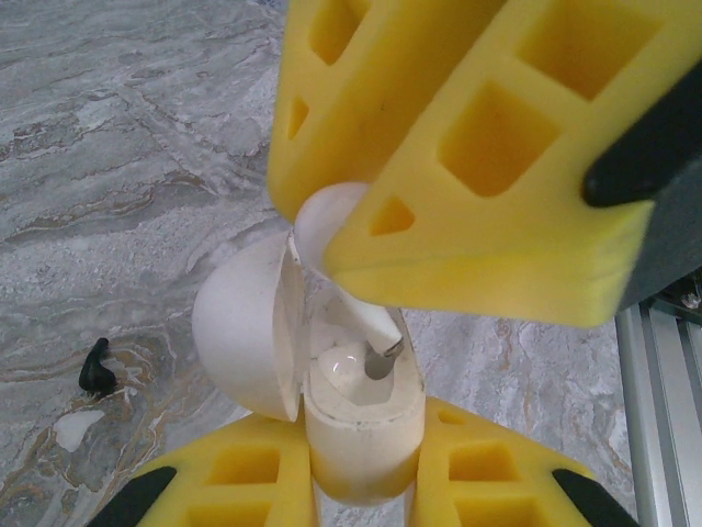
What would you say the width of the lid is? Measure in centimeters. 2 cm
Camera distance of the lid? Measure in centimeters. 7 cm
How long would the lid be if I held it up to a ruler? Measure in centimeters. 3 cm
